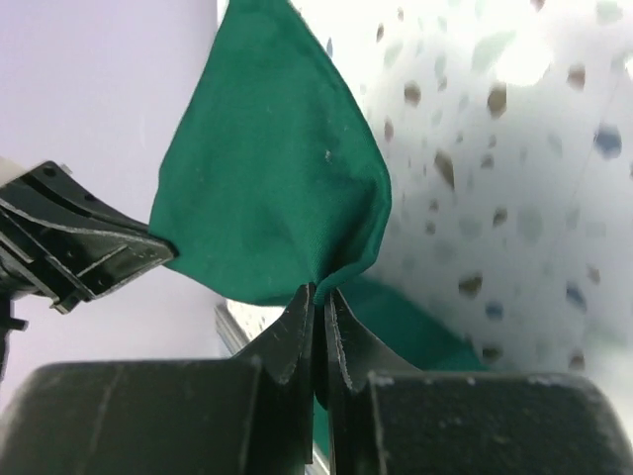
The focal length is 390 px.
<question>Which one is more distant from the lens: the spot at pixel (458, 447) or the spot at pixel (522, 99)? Use a full sentence.</question>
<answer>When the spot at pixel (458, 447) and the spot at pixel (522, 99) are compared by camera distance, the farther is the spot at pixel (522, 99).</answer>
<question>From where the camera stands, is the spot at pixel (213, 373) or the spot at pixel (165, 126) closer? Use a full sentence.</question>
<answer>Of the two, the spot at pixel (213, 373) and the spot at pixel (165, 126), the one nearest the camera is the spot at pixel (213, 373).</answer>
<question>Is the spot at pixel (109, 247) in front of the spot at pixel (300, 447), as seen from the camera? True or false?</question>
<answer>False</answer>
<question>How far away from the viewer does the spot at pixel (377, 112) sit? Use a full sentence.</question>
<answer>The spot at pixel (377, 112) lies at roughly 34.2 cm from the camera.</answer>
<question>Distance between the spot at pixel (377, 112) and the spot at pixel (300, 447) please
Use a full sentence.</question>
<answer>As the crow flies, the spot at pixel (377, 112) to the spot at pixel (300, 447) is 31.7 cm.</answer>
